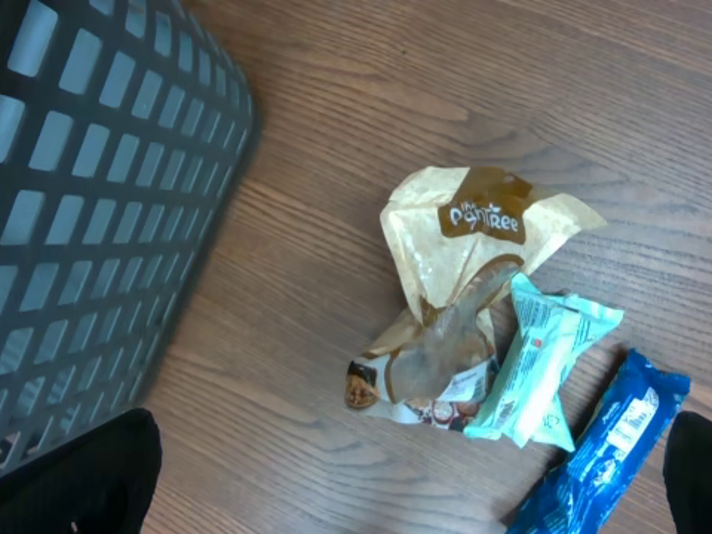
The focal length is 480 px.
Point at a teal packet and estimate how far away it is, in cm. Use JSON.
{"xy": [564, 321], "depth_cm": 33.4}
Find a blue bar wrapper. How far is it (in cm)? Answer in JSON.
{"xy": [574, 499], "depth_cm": 33.9}
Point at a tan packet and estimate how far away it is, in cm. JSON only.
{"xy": [475, 227], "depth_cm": 31.2}
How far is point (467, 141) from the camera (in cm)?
38.4
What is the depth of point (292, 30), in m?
0.404
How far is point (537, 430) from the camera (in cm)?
34.2
